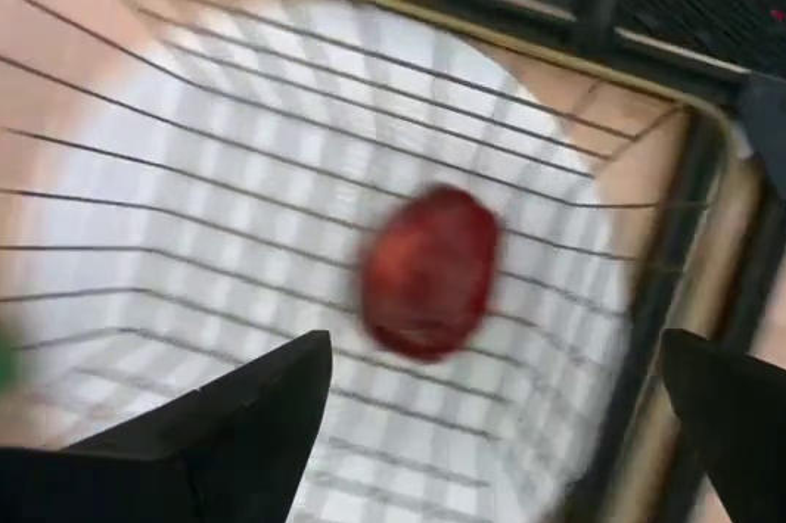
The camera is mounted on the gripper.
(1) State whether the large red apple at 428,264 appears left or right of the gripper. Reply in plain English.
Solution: With respect to the fingers, the large red apple at 428,264 is located on the left.
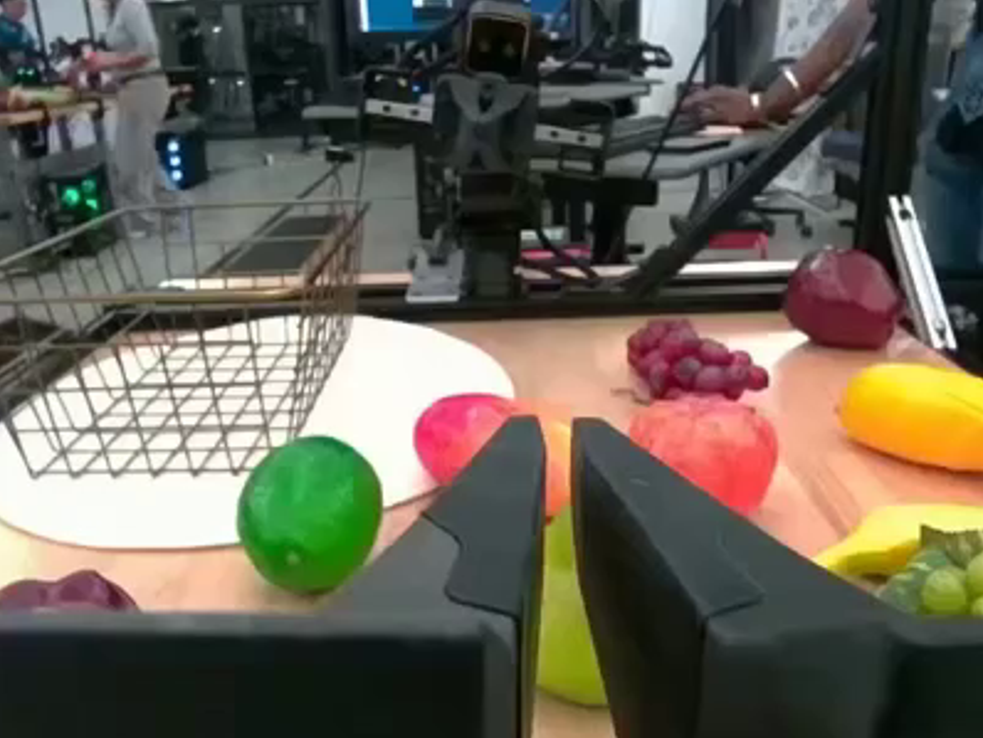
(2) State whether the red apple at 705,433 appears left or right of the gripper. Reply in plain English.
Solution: With respect to the fingers, the red apple at 705,433 is located on the right.
